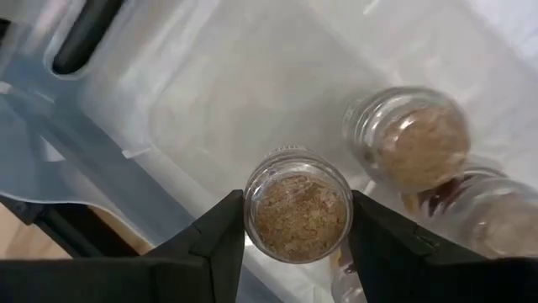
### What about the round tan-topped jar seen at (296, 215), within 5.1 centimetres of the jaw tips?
Yes

